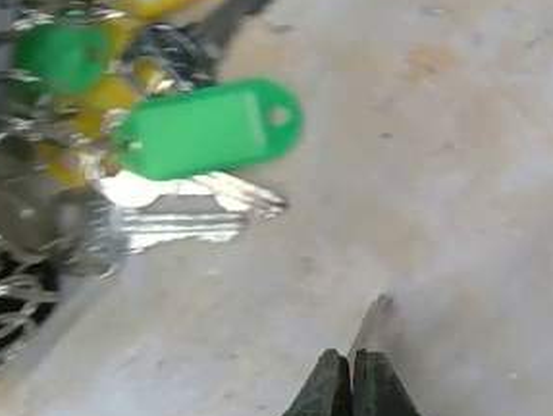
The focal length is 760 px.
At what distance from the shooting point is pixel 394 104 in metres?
0.203

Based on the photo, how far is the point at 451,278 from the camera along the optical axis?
7.63 inches

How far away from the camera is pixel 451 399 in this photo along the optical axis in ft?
0.621

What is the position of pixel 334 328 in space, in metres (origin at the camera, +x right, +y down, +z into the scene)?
(0.015, 0.032, 0.197)

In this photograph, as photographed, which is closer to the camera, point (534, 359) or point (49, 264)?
point (534, 359)

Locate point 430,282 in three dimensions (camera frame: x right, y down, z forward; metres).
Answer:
(0.040, 0.019, 0.195)

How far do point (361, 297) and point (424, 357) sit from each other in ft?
0.075

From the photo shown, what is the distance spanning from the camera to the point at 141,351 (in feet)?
0.674

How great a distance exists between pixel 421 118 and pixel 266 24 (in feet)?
0.163

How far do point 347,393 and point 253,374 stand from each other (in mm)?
87

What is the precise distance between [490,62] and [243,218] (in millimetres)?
78

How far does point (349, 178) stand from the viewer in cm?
20.2

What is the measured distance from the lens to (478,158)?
0.197 m

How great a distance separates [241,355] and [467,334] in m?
0.060

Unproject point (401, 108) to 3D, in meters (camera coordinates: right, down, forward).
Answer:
(0.034, -0.026, 0.202)

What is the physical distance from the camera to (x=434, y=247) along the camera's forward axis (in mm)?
196

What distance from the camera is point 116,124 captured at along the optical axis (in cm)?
20.9

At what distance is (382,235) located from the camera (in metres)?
0.198

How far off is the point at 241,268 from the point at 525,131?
84 millimetres
